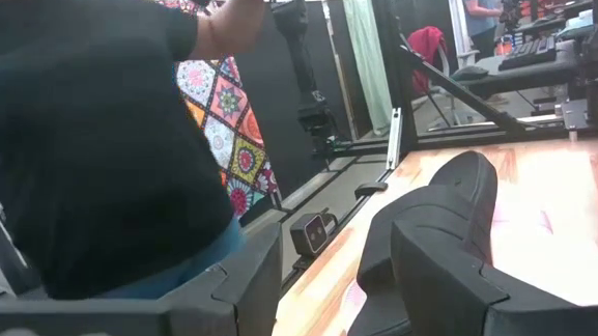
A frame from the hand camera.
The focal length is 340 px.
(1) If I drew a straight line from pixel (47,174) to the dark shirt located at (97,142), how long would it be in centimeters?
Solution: 7.5
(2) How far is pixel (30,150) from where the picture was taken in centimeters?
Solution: 44.7
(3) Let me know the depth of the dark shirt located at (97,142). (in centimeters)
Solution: 47.5
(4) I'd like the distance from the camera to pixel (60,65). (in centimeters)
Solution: 45.6
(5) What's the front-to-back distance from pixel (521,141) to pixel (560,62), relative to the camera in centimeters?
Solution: 27.8
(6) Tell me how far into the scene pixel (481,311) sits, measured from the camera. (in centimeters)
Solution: 6.0
